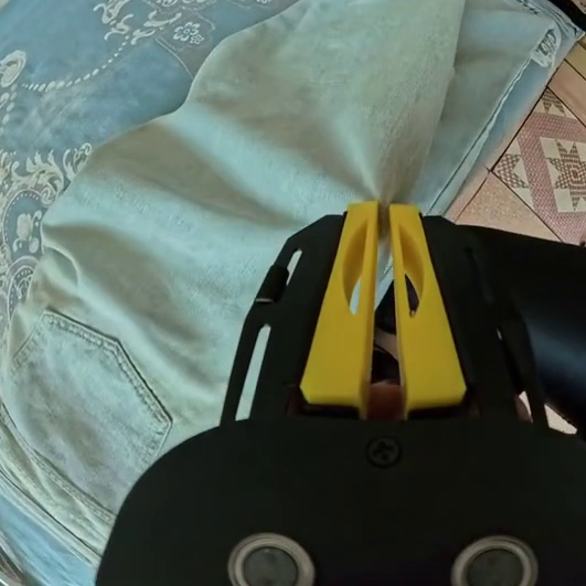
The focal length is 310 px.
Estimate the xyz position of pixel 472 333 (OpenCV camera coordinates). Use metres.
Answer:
(0.043, 0.012, 0.069)

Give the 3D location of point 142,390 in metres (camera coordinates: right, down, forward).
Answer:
(-0.131, 0.086, 0.258)

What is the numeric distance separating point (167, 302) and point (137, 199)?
0.09m

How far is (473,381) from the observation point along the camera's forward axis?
62 millimetres

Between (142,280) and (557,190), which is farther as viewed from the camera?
(557,190)

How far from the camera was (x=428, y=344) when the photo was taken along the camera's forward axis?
71 mm

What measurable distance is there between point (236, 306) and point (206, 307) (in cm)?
2.7

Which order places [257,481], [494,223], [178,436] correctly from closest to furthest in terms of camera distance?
[257,481] < [178,436] < [494,223]

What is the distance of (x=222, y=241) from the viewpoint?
0.26 metres

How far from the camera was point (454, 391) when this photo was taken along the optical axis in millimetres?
62

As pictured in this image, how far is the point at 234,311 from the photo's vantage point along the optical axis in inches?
10.58

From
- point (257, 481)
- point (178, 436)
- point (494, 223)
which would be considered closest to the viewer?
point (257, 481)

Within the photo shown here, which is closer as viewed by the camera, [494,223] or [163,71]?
[163,71]

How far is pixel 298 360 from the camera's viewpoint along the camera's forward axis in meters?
0.08

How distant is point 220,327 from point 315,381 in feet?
0.68

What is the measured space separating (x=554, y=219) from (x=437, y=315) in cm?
112.0

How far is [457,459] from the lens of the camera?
48mm

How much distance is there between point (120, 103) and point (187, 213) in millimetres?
206

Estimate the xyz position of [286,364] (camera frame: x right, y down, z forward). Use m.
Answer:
(-0.002, 0.017, 0.076)

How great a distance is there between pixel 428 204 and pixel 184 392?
27.1 centimetres

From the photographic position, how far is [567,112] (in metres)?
0.78

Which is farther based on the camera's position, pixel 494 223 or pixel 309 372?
pixel 494 223

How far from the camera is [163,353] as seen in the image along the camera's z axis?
0.834 ft
